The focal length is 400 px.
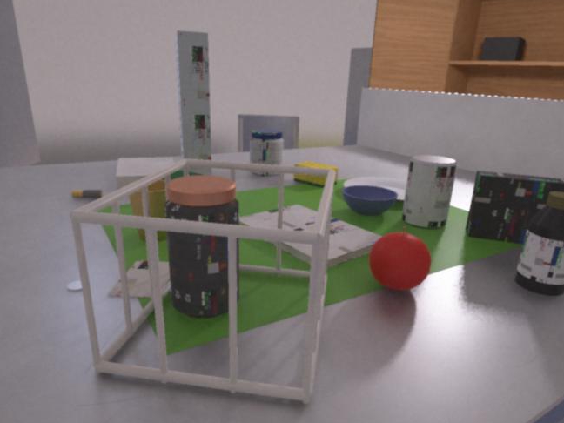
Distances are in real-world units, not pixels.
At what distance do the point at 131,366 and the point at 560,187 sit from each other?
59.8 cm

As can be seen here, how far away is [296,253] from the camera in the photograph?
0.538 m

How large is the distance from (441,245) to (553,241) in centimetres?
16.7

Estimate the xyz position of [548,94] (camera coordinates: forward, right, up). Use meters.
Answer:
(1.857, 1.231, 0.540)

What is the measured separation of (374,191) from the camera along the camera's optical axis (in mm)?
765

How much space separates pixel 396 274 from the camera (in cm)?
43.1

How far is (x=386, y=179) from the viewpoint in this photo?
92.7 cm

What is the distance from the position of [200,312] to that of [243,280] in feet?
0.303

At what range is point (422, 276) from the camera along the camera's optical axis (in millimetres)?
435

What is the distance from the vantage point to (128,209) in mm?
704

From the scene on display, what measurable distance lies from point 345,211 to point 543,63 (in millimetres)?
1404

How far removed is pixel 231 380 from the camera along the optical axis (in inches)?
11.71

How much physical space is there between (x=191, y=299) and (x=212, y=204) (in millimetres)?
97

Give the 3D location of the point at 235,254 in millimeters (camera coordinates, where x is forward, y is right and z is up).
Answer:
(266, -31, -28)

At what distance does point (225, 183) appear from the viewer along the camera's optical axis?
382mm

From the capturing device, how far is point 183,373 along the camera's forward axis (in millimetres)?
307

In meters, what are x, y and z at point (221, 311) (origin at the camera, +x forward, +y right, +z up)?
(0.393, -0.059, -0.097)
